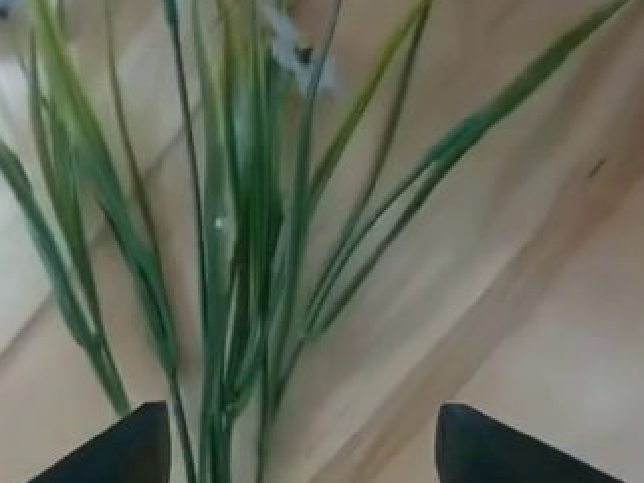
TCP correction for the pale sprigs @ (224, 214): left: 1.7 centimetres, then up: 2.0 centimetres
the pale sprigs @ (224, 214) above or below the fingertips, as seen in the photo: above
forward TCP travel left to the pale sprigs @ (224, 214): 8.7 centimetres
